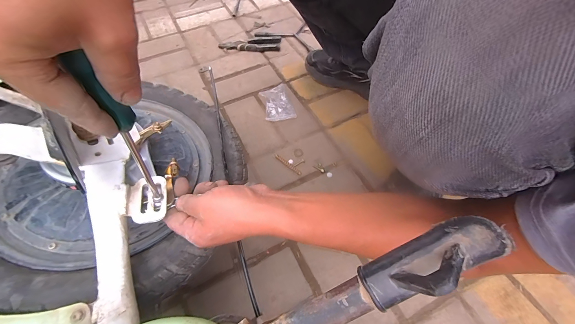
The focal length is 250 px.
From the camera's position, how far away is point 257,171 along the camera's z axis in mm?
559

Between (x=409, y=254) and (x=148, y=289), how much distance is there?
264 mm

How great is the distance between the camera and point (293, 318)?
184 millimetres

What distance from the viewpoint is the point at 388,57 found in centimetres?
14.4

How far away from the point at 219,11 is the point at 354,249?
0.986 metres

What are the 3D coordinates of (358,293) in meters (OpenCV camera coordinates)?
(0.048, 0.088, 0.169)

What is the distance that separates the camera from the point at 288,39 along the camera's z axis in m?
0.814

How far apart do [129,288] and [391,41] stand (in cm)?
29.5

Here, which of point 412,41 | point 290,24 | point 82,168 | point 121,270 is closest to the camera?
point 412,41

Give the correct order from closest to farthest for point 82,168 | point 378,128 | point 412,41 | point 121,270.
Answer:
point 412,41, point 378,128, point 121,270, point 82,168

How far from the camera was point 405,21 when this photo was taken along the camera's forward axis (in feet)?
0.430

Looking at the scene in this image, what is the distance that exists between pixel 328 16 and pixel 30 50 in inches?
17.95

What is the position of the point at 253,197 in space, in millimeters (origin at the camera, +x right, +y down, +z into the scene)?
(-33, 36, 249)

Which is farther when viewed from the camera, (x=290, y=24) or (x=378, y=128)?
(x=290, y=24)

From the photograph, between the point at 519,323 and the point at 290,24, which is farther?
the point at 290,24

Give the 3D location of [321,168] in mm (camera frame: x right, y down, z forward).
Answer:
(75, 15, 552)

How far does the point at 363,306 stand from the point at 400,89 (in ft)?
0.461

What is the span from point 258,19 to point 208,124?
0.654 meters

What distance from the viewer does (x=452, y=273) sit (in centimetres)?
13.1

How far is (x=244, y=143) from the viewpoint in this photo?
23.29 inches

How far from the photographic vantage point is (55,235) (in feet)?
0.911

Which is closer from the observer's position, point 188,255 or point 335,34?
point 188,255

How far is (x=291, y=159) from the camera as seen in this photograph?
0.566 meters
